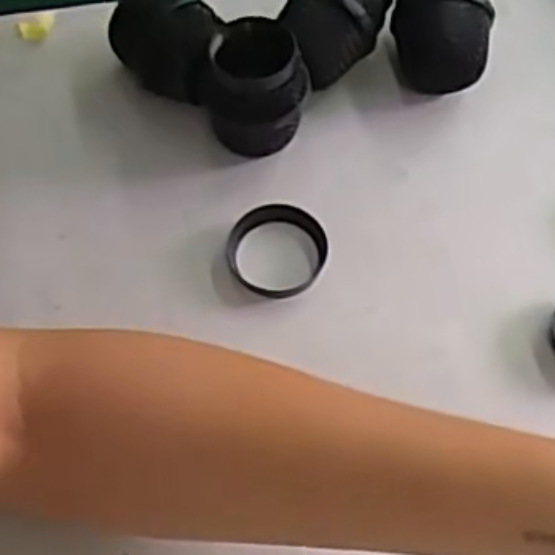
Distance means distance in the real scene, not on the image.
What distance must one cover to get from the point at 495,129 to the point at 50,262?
8.71 inches

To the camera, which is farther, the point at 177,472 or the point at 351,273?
the point at 351,273

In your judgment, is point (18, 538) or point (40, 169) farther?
point (40, 169)

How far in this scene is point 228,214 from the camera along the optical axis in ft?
1.384

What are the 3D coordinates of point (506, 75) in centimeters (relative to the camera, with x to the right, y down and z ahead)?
(11.6, -10.2, 46.4)

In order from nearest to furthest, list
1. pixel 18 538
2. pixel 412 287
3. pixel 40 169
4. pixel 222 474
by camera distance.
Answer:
1. pixel 222 474
2. pixel 18 538
3. pixel 412 287
4. pixel 40 169

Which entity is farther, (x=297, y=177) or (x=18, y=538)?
(x=297, y=177)

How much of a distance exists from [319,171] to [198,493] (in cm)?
19.0

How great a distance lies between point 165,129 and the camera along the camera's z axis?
45.4 centimetres

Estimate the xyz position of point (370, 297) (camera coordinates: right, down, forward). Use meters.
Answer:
(0.041, 0.008, 0.403)

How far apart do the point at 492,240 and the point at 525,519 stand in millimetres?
178

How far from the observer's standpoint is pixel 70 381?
0.305m

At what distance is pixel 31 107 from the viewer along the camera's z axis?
0.463 m

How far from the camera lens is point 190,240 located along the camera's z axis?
1.379 feet

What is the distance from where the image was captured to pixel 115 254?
42.4 cm

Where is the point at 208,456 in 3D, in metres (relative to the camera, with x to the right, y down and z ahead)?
(-0.022, 0.056, 0.293)

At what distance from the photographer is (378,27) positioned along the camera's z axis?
0.453 metres

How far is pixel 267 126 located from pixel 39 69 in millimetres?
139

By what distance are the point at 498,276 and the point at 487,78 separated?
0.368ft

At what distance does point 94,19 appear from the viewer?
0.483 metres

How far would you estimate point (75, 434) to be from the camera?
300mm

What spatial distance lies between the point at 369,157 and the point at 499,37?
0.104 m

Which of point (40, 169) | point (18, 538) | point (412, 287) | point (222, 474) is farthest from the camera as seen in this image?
point (40, 169)
